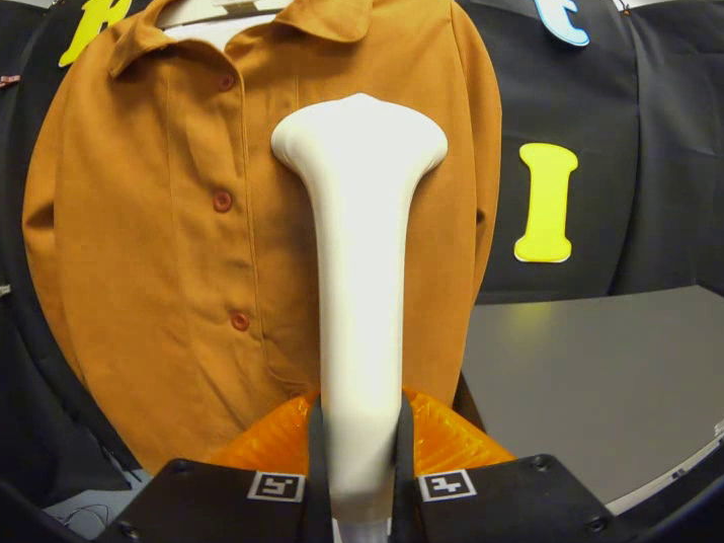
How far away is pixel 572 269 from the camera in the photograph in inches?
28.15

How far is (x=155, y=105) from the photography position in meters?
0.18

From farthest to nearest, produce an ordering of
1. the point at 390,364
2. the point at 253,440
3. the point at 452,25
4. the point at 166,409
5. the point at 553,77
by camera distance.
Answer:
1. the point at 553,77
2. the point at 166,409
3. the point at 452,25
4. the point at 390,364
5. the point at 253,440

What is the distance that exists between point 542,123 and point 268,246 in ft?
2.26

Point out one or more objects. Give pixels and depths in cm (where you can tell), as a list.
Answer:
- steamer (359, 278): 12.3 cm
- black cloth wall (680, 136)
- shirt (164, 218): 21.0 cm

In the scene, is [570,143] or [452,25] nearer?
[452,25]

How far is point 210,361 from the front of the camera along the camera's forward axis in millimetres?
237

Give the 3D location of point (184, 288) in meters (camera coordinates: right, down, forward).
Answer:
(-0.132, 0.016, 0.223)

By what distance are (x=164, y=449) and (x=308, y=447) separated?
283mm

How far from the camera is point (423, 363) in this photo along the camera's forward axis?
0.23 metres

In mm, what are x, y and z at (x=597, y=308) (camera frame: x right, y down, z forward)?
(291, 58, 333)

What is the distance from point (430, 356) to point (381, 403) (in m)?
0.12

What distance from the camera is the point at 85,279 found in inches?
8.09

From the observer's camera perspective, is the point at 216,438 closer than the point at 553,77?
Yes

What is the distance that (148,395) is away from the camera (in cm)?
23.7

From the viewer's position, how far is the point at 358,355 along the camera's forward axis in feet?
0.38

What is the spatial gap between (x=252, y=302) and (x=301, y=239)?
0.06m

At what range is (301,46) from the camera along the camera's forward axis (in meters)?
0.18
